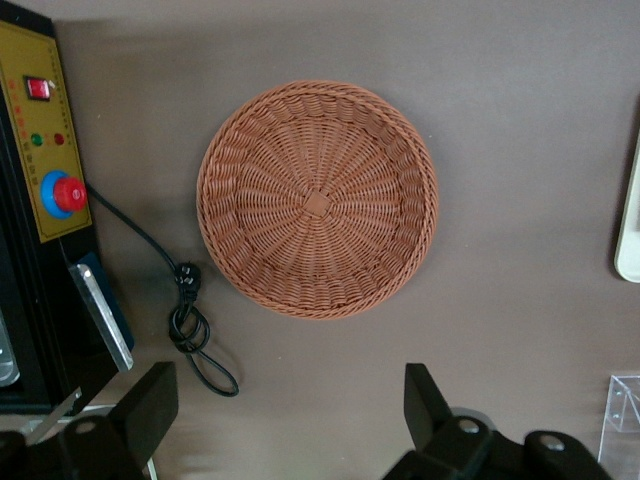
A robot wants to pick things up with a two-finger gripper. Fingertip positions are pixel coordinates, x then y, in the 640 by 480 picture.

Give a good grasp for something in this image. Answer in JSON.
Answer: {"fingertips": [[167, 303], [205, 305]]}

